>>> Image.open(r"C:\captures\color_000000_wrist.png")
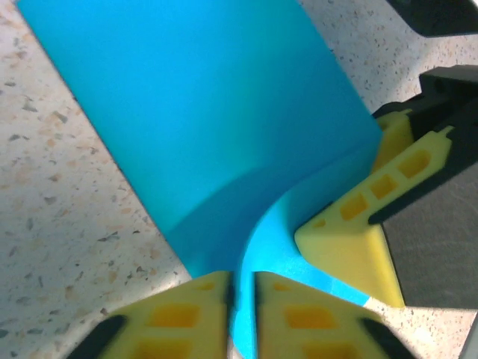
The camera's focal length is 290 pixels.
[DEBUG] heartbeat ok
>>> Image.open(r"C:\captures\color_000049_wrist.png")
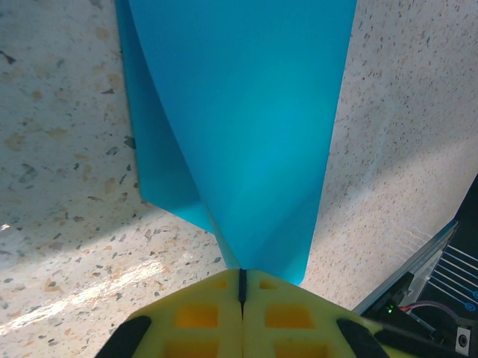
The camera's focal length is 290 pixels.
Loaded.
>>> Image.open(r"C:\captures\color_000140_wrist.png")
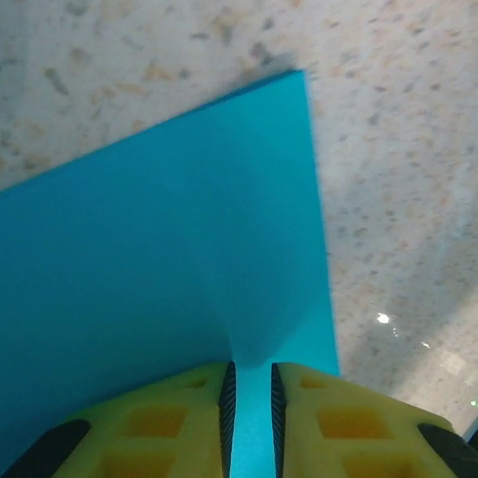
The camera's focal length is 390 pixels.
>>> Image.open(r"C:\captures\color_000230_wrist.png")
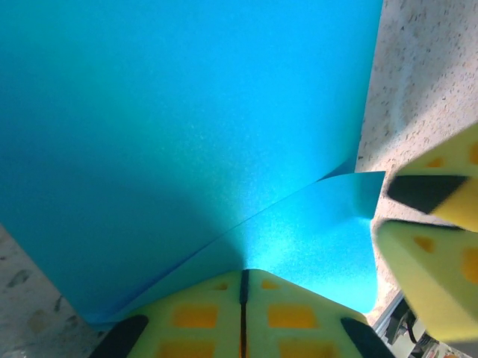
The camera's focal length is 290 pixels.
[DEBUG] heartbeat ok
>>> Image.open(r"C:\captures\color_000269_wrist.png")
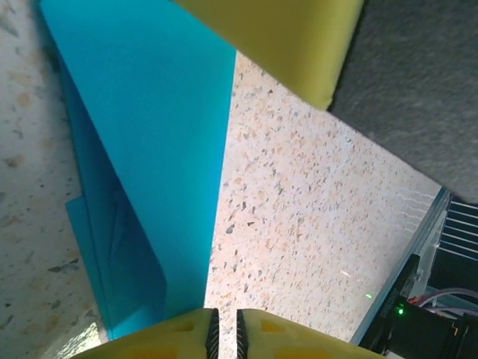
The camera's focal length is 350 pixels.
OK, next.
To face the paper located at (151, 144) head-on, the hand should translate 1.8 centimetres left and 4.6 centimetres up.
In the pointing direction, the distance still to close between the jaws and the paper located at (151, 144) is 1.2 centimetres.
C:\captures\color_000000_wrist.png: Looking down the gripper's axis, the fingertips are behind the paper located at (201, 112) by 5.1 centimetres.
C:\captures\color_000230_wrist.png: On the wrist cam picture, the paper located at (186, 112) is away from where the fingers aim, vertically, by 5.8 centimetres up.
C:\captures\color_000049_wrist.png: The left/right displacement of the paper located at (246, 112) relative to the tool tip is 0.1 centimetres right.
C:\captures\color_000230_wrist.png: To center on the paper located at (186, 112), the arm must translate left.
